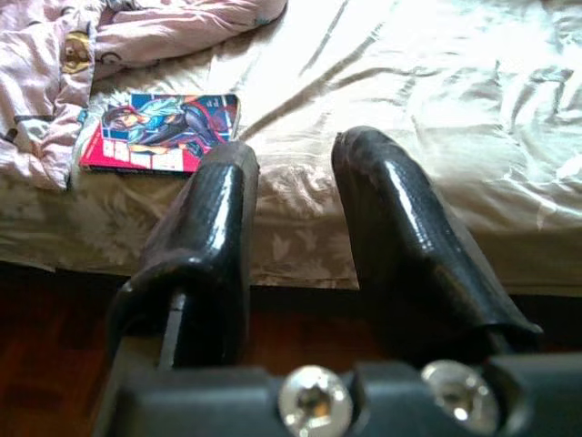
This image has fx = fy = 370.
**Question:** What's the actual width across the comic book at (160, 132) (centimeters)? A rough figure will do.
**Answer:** Probably around 21 cm.

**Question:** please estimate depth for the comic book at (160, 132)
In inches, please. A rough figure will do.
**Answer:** Around 21 in.

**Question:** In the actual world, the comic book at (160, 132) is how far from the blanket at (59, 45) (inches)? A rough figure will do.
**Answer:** Straight line: 9 in.

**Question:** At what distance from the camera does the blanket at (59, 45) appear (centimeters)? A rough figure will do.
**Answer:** Close to 57 cm.

